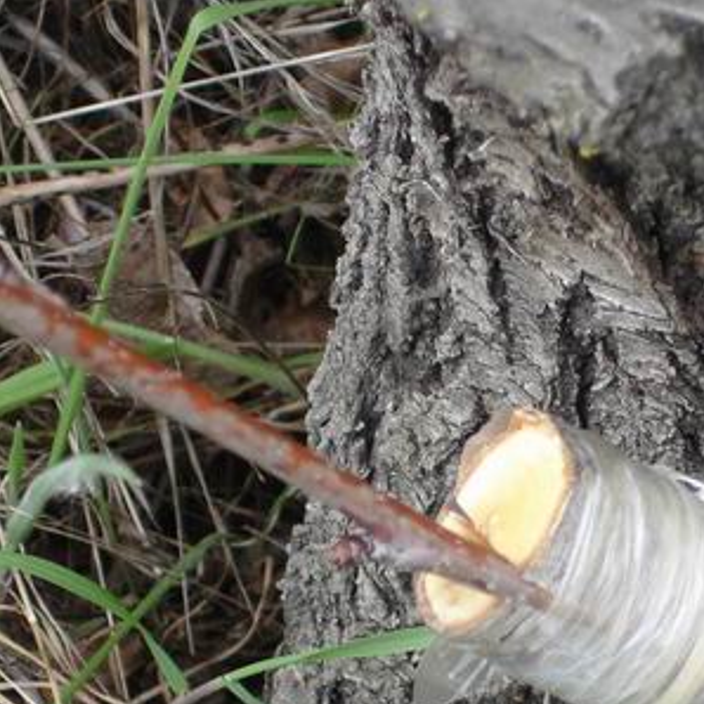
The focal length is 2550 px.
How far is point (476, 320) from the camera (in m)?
0.425
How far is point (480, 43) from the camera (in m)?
0.353
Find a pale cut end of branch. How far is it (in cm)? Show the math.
Location: (502, 509)
Endpoints: (442, 631), (544, 416)
Span in pixels = √((544 - 442)² + (631 - 416)²) = 238 px
Physical span ≈ 3.3 cm
Depth = focal length × physical span / span in pixels = 2550 × 3.3 / 238 = 35.4 cm
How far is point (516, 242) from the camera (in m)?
0.407
